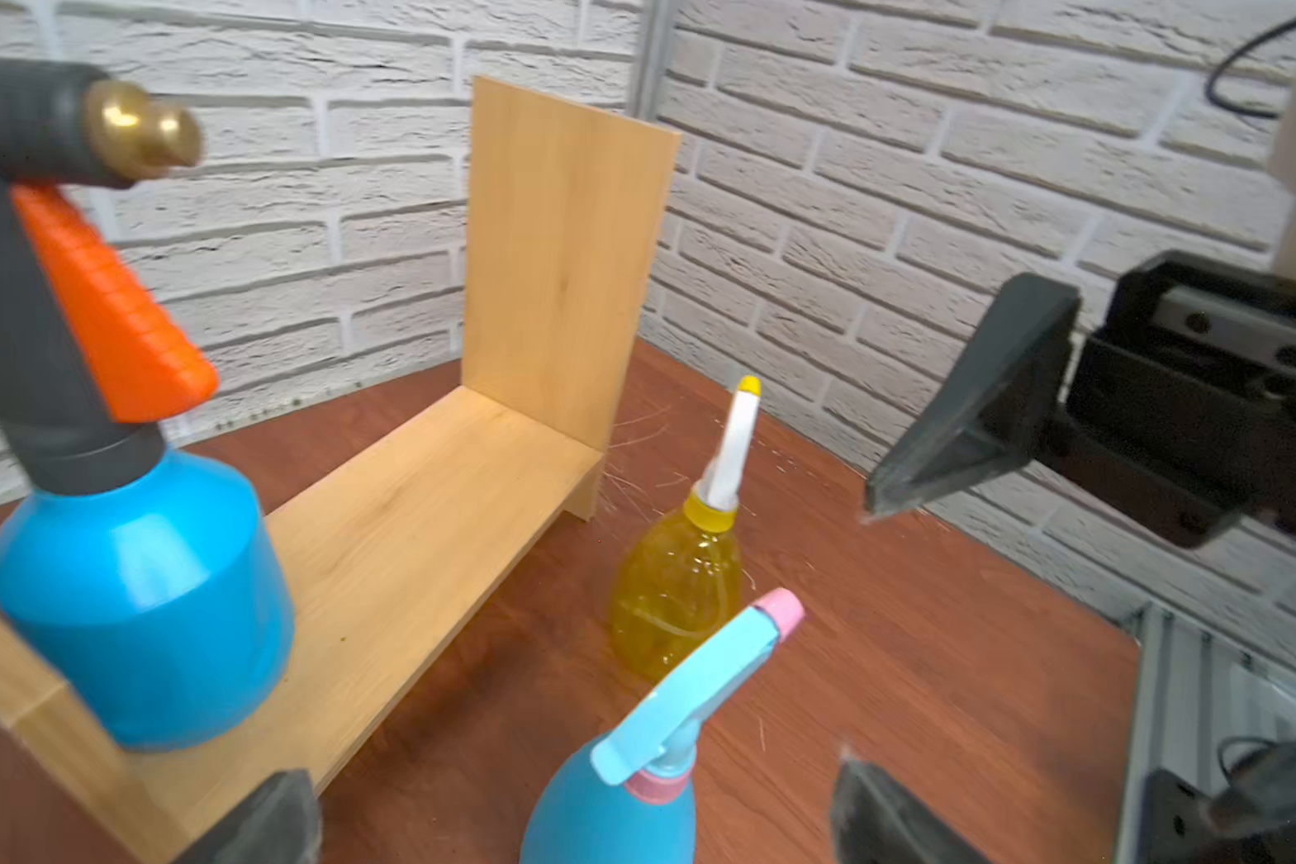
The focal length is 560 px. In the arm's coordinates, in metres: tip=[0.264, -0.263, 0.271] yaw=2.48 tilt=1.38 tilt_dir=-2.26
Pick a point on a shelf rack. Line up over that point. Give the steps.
Shelf rack: at (399, 527)
Spot straight below the gripper: below the picture
Gap right in the picture ≈ -0.098 m
Gap up in the picture ≈ 0.227 m
Picture right, in the arm's axes = (cos(yaw), sin(yaw)) = (cos(2.48), sin(2.48)) = (-0.789, 0.614)
Picture up, in the arm's axes = (-sin(yaw), cos(yaw)) = (-0.614, -0.789)
Move = gap right × picture right + gap up × picture up = -0.098 × (-0.789, 0.614) + 0.227 × (-0.614, -0.789) = (-0.062, -0.239) m
New position = tip + move = (0.264, -0.263) + (-0.062, -0.239) = (0.202, -0.502) m
Distance to move = √((-0.062)² + (-0.239)²) = 0.247 m
Lined up already (within 0.02 m)? 0.247 ≥ 0.02, so no
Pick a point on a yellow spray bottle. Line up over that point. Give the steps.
Yellow spray bottle: at (675, 595)
Spot straight below the gripper: below the picture
Gap right in the picture ≈ 0.089 m
Gap up in the picture ≈ 0.202 m
Picture right, in the arm's axes = (cos(yaw), sin(yaw)) = (cos(2.48), sin(2.48)) = (-0.789, 0.614)
Picture up, in the arm's axes = (-sin(yaw), cos(yaw)) = (-0.614, -0.789)
Move = gap right × picture right + gap up × picture up = 0.089 × (-0.789, 0.614) + 0.202 × (-0.614, -0.789) = (-0.194, -0.105) m
New position = tip + move = (0.264, -0.263) + (-0.194, -0.105) = (0.070, -0.368) m
Distance to move = √((-0.194)² + (-0.105)²) = 0.221 m
Lined up already (within 0.02 m)? 0.221 ≥ 0.02, so no
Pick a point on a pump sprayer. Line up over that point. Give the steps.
Pump sprayer: at (140, 595)
Spot straight below the gripper: below the picture
Gap right in the picture ≈ -0.148 m
Gap up in the picture ≈ 0.088 m
Picture right, in the arm's axes = (cos(yaw), sin(yaw)) = (cos(2.48), sin(2.48)) = (-0.789, 0.614)
Picture up, in the arm's axes = (-sin(yaw), cos(yaw)) = (-0.614, -0.789)
Move = gap right × picture right + gap up × picture up = -0.148 × (-0.789, 0.614) + 0.088 × (-0.614, -0.789) = (0.063, -0.160) m
New position = tip + move = (0.264, -0.263) + (0.063, -0.160) = (0.327, -0.423) m
Distance to move = √(0.063² + (-0.160)²) = 0.172 m
Lined up already (within 0.02 m)? 0.172 ≥ 0.02, so no
